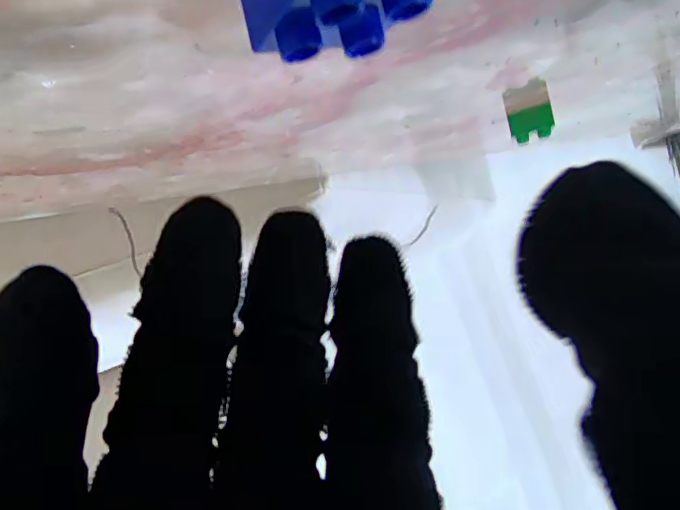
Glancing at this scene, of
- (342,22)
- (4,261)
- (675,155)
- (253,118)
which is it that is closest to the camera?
(342,22)

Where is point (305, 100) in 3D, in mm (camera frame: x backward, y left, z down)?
(-305, 20, -85)

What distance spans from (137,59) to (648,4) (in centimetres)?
24.6

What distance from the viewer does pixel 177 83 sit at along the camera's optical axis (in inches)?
8.97

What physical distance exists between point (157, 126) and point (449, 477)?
48.9 centimetres

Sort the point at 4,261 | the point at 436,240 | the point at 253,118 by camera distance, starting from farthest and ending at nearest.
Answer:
the point at 436,240 → the point at 4,261 → the point at 253,118

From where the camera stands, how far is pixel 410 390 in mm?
114

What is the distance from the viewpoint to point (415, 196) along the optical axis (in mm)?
652

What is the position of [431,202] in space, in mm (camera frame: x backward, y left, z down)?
(-664, -102, -60)

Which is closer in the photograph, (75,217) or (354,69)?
(354,69)

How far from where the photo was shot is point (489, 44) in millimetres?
293

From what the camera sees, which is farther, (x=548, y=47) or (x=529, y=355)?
(x=529, y=355)

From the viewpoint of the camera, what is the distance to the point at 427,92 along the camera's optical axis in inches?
13.92

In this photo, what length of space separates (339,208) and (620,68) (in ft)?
0.879

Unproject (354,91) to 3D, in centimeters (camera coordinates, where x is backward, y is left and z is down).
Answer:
(-31.2, -0.6, -9.0)

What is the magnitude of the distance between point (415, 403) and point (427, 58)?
219 millimetres

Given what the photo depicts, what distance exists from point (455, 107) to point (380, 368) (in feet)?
1.073

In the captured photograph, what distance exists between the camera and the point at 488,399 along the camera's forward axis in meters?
0.649

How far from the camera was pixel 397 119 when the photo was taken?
1.333 feet

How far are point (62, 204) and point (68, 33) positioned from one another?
25.4 cm

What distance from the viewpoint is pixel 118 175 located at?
1.154 ft

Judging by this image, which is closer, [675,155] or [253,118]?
[253,118]

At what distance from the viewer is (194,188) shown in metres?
0.453
